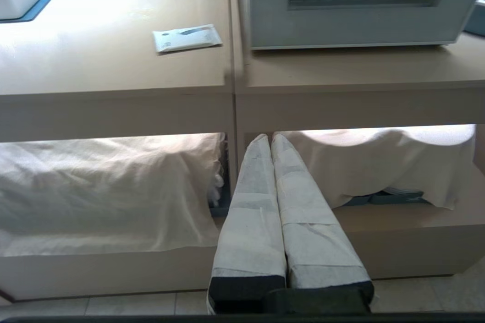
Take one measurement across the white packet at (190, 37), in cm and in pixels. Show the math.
Real span ≈ 12.0 cm
Endpoints: (155, 42), (217, 34)
Span in pixels = √((217 - 155)² + (42 - 34)²) = 63 px
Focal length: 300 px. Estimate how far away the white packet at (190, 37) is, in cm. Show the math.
Distance = focal length × real span / span in pixels = 300 × 12.0 / 63 = 57.1 cm
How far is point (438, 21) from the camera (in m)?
0.506
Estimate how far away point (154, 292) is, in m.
1.105
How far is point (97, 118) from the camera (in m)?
0.498
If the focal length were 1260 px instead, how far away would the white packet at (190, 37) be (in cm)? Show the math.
Distance = focal length × real span / span in pixels = 1260 × 12.0 / 63 = 240.0 cm
